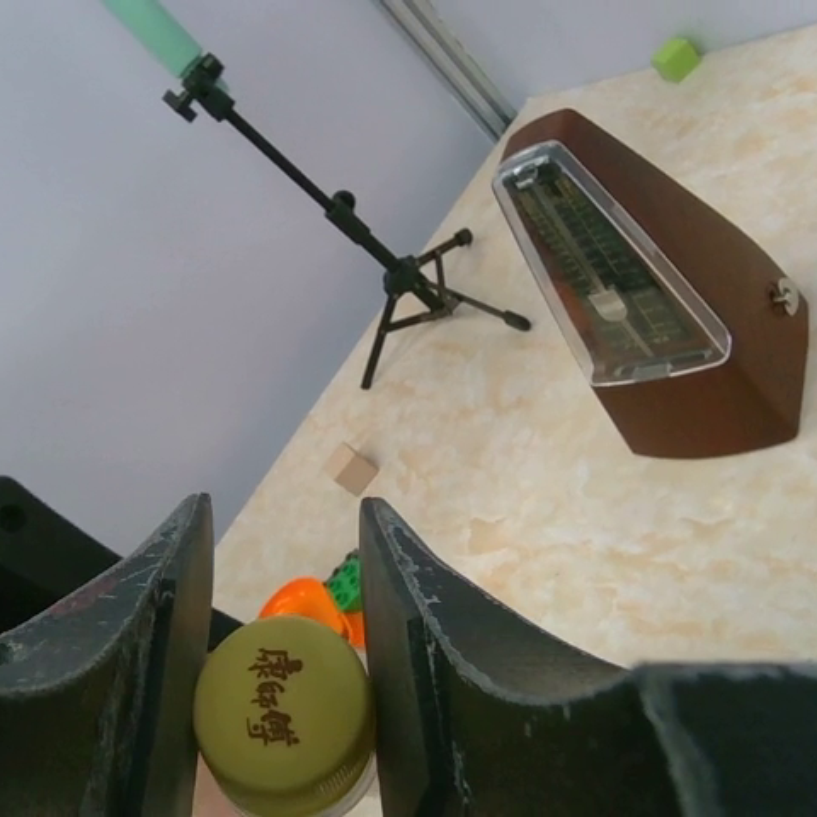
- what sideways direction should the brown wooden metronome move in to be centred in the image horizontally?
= left
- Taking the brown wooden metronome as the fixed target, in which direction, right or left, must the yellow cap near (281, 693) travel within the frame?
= right
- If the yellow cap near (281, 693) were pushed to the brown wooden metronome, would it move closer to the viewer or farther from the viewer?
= farther
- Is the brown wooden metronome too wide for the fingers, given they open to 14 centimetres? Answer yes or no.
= No.
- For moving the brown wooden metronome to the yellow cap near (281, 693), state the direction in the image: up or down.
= down
